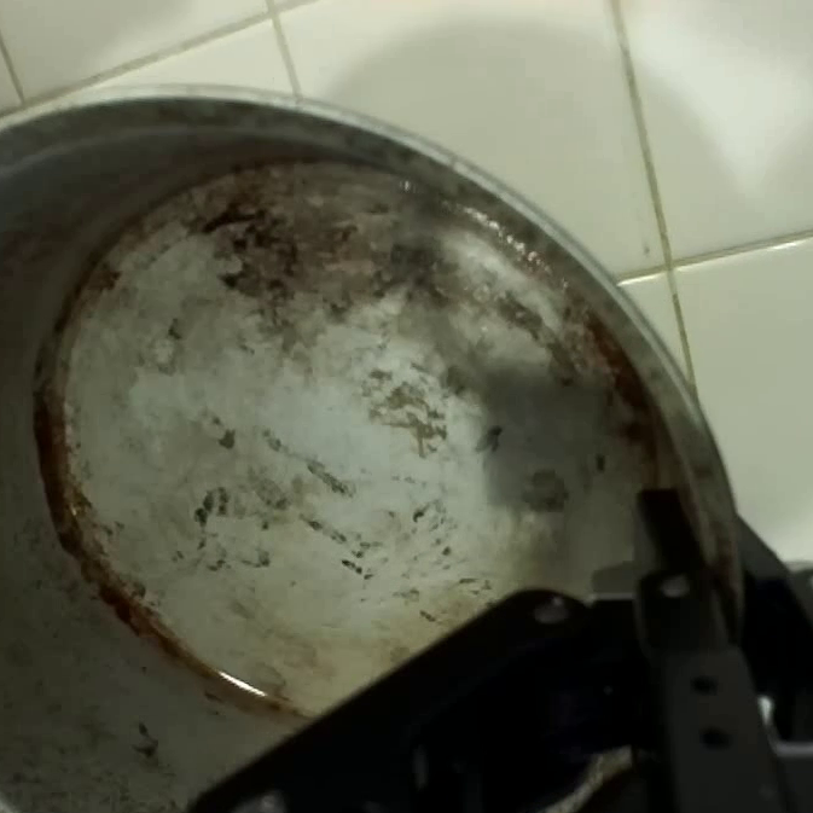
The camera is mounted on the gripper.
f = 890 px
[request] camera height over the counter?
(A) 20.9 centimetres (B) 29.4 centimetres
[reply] (B) 29.4 centimetres
